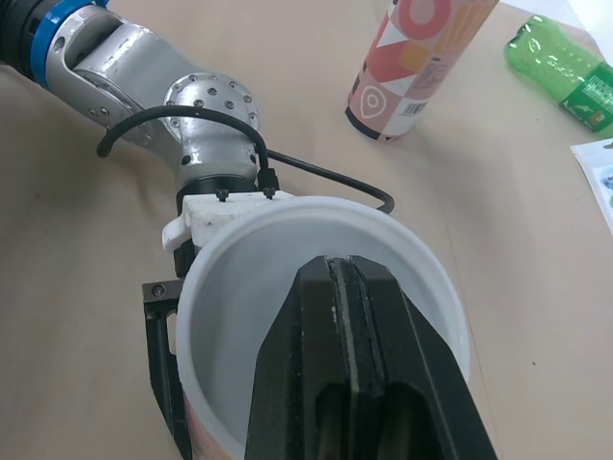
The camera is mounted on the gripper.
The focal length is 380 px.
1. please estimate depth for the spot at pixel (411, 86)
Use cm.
29.1 cm
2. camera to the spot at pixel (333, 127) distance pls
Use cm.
33.3 cm
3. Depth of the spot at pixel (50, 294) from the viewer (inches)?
8.1 in
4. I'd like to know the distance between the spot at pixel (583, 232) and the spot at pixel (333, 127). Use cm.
25.7 cm
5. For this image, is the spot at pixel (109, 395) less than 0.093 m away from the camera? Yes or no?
no
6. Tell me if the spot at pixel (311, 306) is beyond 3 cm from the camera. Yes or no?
yes
